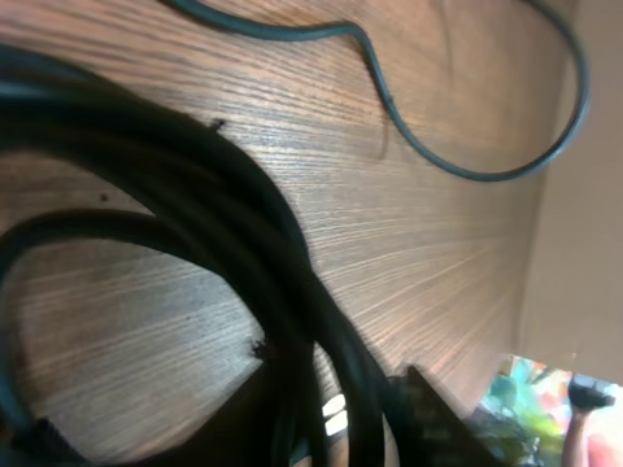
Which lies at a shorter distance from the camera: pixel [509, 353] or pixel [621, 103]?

pixel [621, 103]

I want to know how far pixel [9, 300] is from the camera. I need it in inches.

4.6

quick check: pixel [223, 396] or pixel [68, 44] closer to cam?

pixel [68, 44]

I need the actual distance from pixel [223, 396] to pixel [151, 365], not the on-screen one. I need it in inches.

1.8

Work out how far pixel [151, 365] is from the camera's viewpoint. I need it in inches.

6.1

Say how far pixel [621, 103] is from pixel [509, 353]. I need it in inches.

19.6

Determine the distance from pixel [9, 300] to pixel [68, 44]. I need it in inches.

2.7

